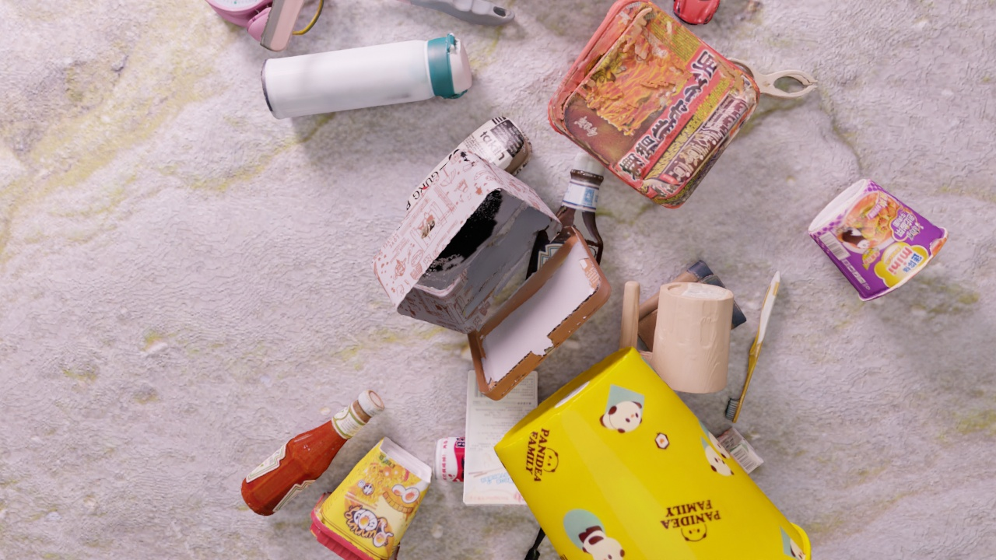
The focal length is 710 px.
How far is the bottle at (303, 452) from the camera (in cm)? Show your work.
Opposite edges: (246, 505), (380, 398)
Actual span ~ 21.0 cm
Span in pixels = sqrt((380 - 246)**2 + (505 - 398)**2) = 171 px
Distance = focal length * actual span / span in pixels = 710 * 21.0 / 171 = 87.2 cm
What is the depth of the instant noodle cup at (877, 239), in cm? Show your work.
Opposite edges: (839, 194), (913, 277)
Actual span ~ 12.1 cm
Span in pixels = sqrt((913 - 839)**2 + (277 - 194)**2) = 111 px
Distance = focal length * actual span / span in pixels = 710 * 12.1 / 111 = 77.4 cm
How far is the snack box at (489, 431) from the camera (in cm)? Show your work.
Opposite edges: (472, 370), (468, 505)
Actual span ~ 15.8 cm
Span in pixels = sqrt((472 - 468)**2 + (505 - 370)**2) = 135 px
Distance = focal length * actual span / span in pixels = 710 * 15.8 / 135 = 83.1 cm
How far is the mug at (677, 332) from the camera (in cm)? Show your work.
Opposite edges: (619, 337), (730, 337)
Actual span ~ 12.3 cm
Span in pixels = 730 - 619 = 111 px
Distance = focal length * actual span / span in pixels = 710 * 12.3 / 111 = 78.7 cm
